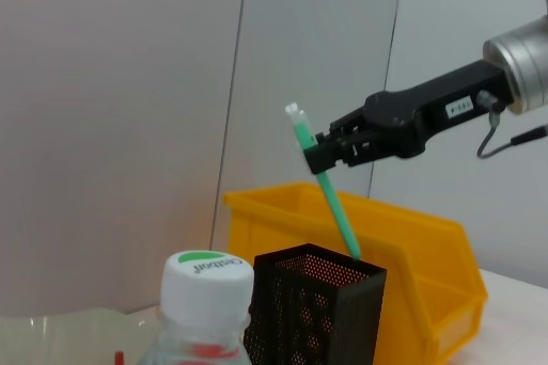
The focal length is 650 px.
How far off is the yellow bin from whoever took this picture?
Answer:
620 mm
How wide is the bottle cap where the fingers would close on it?
Answer:
31 mm
Looking at this photo, what's the depth of the bottle cap?
Answer:
216 mm
Roughly how far is the yellow bin near column 436, row 295 from the pen holder near column 317, row 298 in the actual scene?
Answer:
229 mm
